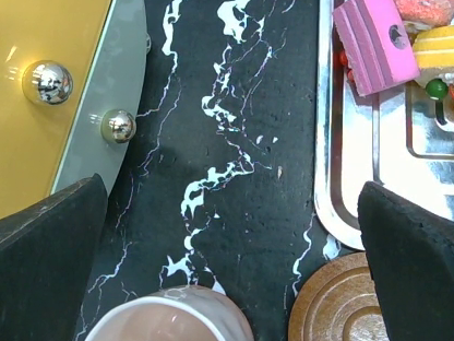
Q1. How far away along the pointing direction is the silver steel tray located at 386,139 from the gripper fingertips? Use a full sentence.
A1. The forward distance from the fingertips along the approach axis to the silver steel tray located at 386,139 is 11.4 centimeters.

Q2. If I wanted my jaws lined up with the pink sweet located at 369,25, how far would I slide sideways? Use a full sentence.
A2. Laterally, the pink sweet located at 369,25 lies away from the gripper tips by 8.9 centimeters to the right.

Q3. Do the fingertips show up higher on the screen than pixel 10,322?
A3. Yes.

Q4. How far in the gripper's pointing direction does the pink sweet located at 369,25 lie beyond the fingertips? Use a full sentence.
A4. Along where the gripper points, the separation between its tips and the pink sweet located at 369,25 is 15.4 centimeters.

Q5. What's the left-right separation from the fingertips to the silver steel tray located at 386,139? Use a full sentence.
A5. Measured left/right from the fingertips, the silver steel tray located at 386,139 sits 11.0 centimeters to the right.

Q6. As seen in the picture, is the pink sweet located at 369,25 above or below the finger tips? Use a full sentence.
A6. In the picture, the pink sweet located at 369,25 is above the finger tips.

